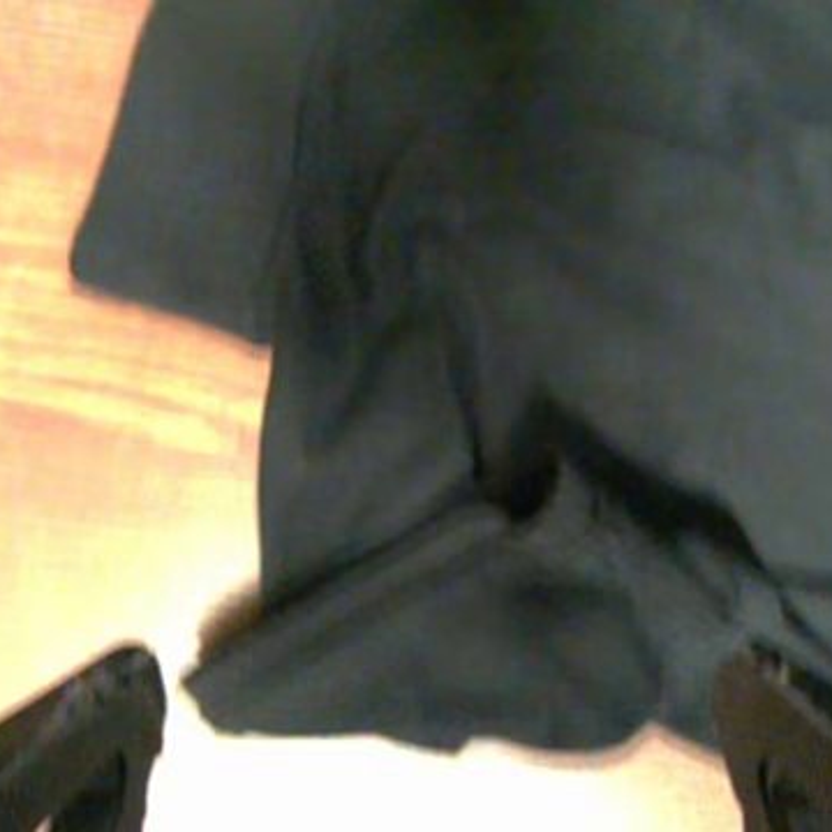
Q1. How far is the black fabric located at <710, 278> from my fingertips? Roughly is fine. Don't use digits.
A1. eight inches

